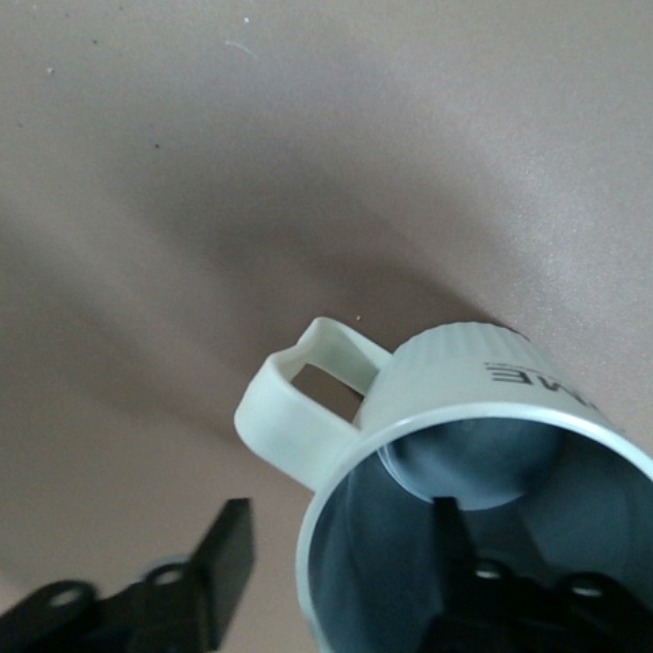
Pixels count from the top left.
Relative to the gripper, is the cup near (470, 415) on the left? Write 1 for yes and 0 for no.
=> 0
